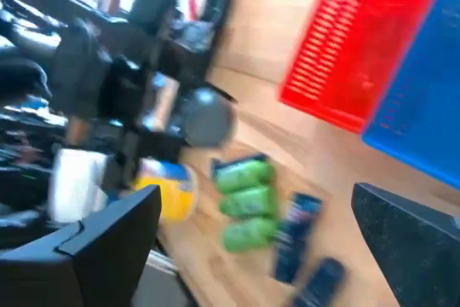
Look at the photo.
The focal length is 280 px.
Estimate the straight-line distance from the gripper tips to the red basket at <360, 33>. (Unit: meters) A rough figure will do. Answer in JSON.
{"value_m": 0.28}
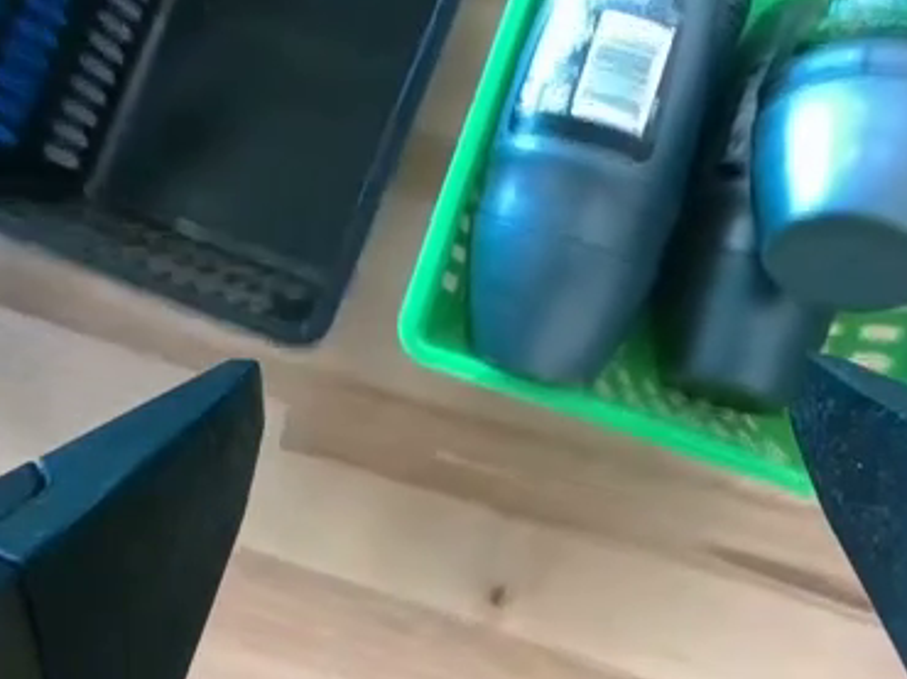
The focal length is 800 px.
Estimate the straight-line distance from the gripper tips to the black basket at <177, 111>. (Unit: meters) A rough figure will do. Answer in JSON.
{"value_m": 0.18}
